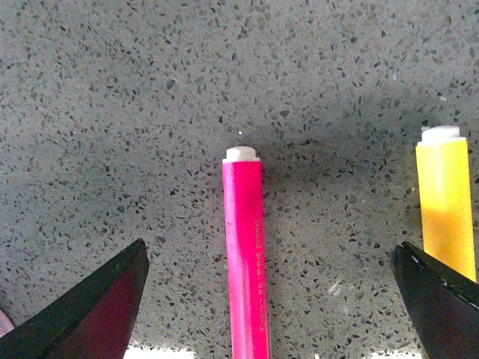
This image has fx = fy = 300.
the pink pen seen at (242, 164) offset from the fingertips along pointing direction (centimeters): 2.6
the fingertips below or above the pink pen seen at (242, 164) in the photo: below
